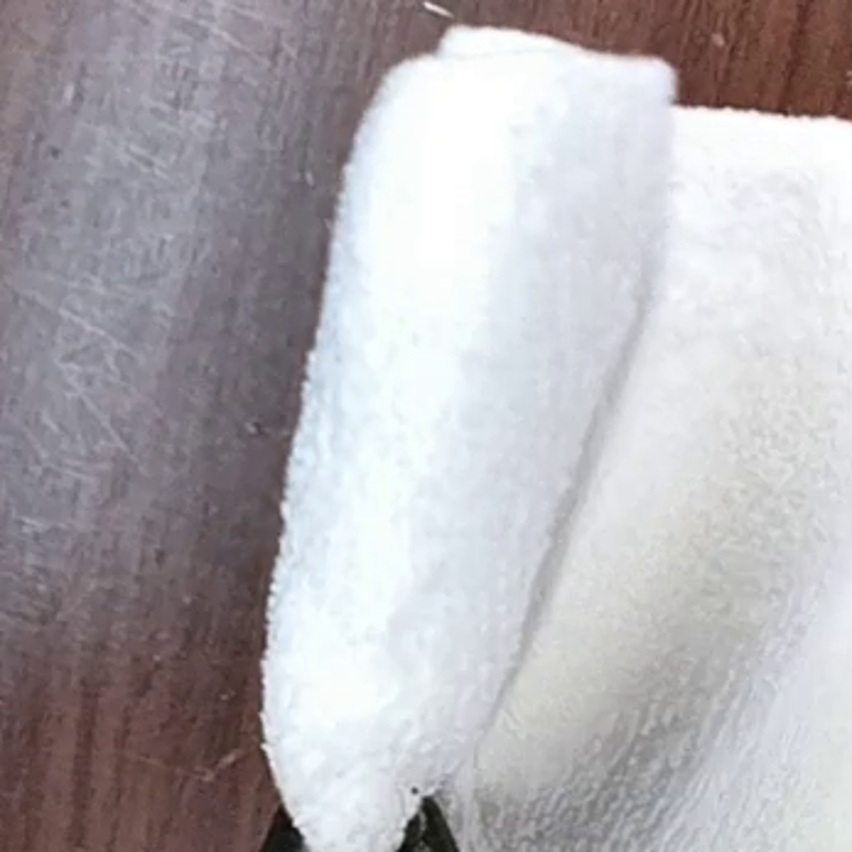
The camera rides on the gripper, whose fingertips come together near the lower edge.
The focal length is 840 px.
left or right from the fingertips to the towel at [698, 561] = right
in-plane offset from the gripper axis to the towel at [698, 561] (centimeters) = right by 4.1; up by 3.0
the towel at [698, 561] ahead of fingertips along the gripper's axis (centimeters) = 1.5
